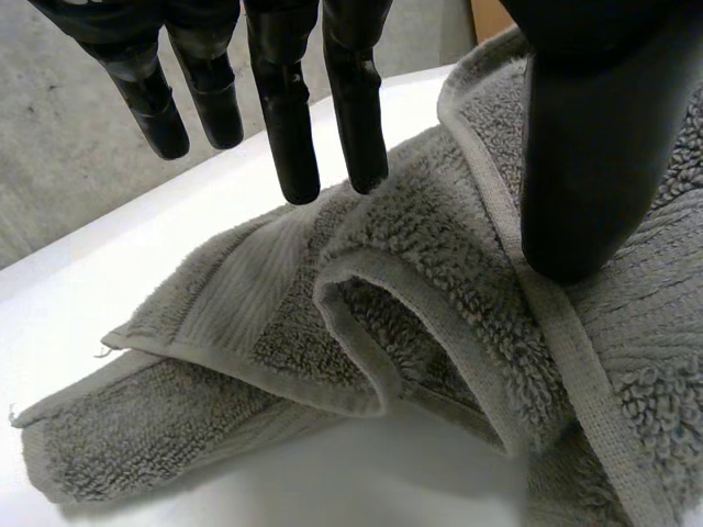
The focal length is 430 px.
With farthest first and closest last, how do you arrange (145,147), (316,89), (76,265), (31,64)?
(316,89), (145,147), (31,64), (76,265)

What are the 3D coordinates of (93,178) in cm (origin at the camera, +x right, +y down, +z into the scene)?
(-35.9, -12.3, 59.4)

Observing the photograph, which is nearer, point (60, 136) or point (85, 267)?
point (85, 267)

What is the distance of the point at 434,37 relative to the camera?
3.693 feet

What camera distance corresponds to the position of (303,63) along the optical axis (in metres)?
0.82

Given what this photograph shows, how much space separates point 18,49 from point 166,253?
0.36 metres

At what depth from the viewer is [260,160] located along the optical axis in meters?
0.60

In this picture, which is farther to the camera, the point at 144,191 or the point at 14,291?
the point at 144,191

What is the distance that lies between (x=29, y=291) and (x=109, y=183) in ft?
0.79

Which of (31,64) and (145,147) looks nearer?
(31,64)

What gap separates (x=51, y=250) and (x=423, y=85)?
57.8 cm

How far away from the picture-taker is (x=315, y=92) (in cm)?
85.4

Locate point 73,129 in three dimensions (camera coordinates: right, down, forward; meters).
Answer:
(-0.372, -0.184, 0.569)

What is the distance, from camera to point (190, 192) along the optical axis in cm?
56.4

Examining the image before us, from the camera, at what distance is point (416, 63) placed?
3.570 ft

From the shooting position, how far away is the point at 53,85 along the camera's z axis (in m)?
0.55

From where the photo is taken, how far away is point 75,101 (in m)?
0.57

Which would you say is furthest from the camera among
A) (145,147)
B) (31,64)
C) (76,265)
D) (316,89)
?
(316,89)

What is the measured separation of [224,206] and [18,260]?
29.7 centimetres

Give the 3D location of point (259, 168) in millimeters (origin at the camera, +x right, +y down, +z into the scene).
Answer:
(-123, -131, 573)

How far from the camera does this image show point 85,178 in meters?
0.59

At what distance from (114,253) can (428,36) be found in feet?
3.25

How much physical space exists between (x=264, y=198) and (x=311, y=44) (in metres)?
0.51
